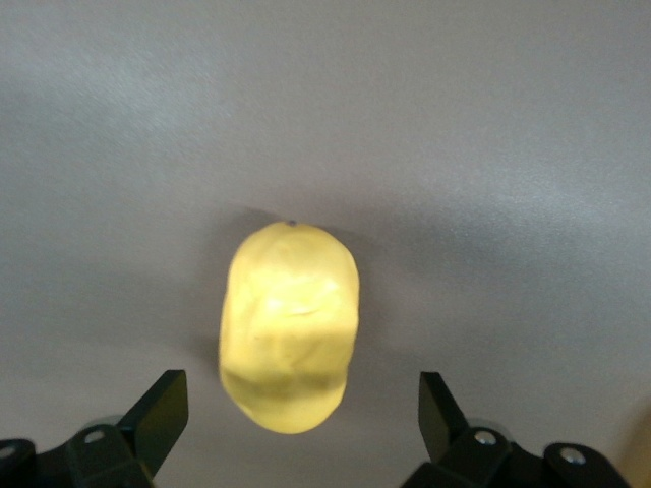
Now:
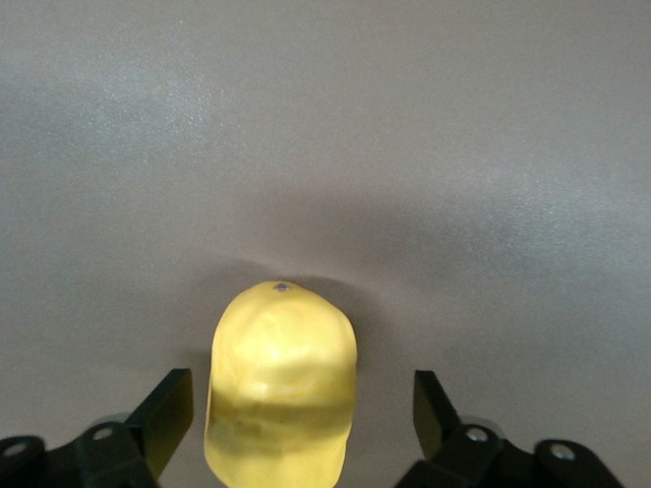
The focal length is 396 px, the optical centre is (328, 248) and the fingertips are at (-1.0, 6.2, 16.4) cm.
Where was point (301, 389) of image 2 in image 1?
[312, 308]
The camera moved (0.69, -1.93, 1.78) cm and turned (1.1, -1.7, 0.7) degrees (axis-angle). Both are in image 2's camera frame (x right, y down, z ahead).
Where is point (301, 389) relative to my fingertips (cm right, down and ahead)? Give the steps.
Same point in image 1: (312, 308)
Lens distortion: small
Corrected for the turn = (312, 308) rotated by (-1.1, 1.7, -0.7) degrees = (325, 316)
Disparity in y = 316 - 389 = -73 px
Pixels from centre = 316 - 248 = 68 px
Depth = (focal length * move down - pixels from centre * move ahead) / disparity = (396 * (-1.93) - 68 * 1.78) / (-73) = (-764.28 - 121.04) / (-73) = -885.32 / (-73) = 12.1 cm
Right of the camera = (x - centre x) * depth / focal length = (301 - 328) * 12.1 / 396 = -0.8 cm
Down from the camera = (y - centre y) * depth / focal length = (389 - 248) * 12.1 / 396 = 4.3 cm
From the fingertips = (right, down, depth) - fingertips = (-0.8, 4.3, 12.1) - (-1.0, 6.2, 16.4) = (0.2, -1.9, -4.3) cm
Between the fingers? no
